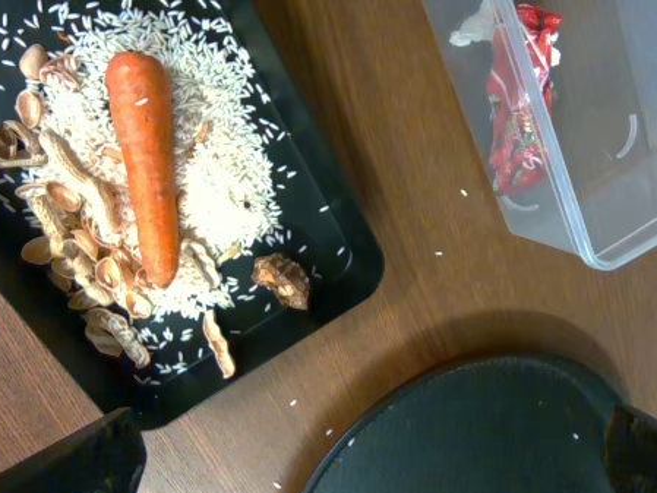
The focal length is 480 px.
Prompt: Moving forward 0.4 m along where it's aimed, does the hand stay short of the brown chunk at [283, 278]? Answer yes or no.
Response: no

Prompt: In order to align with the carrot at [151, 154], should the arm translate left or right?
Response: left

Prompt: how much up/down does the arm need to go, in the gripper's frame, to face the carrot at [151, 154] straight on
Response: 0.011 m up

Prompt: Give the vertical distance between the gripper's pointing direction and the red snack wrapper at [511, 88] in the hand-mounted camera view.
Response: 0.043 m up

